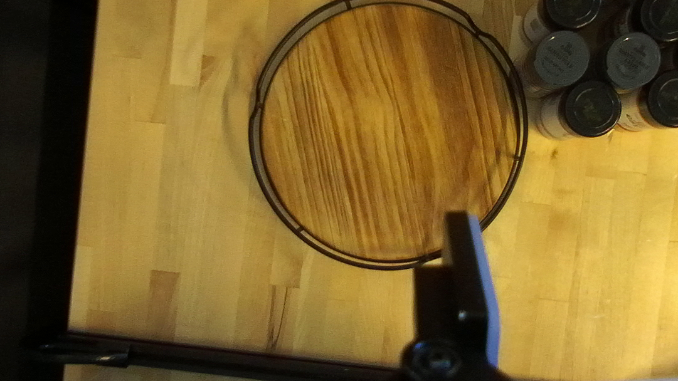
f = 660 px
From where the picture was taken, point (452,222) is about 134 mm away.
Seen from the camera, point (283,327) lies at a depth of 628 mm.
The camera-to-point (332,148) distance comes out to 590 mm.
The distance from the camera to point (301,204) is 596 mm.
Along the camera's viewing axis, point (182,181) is 630 mm out.
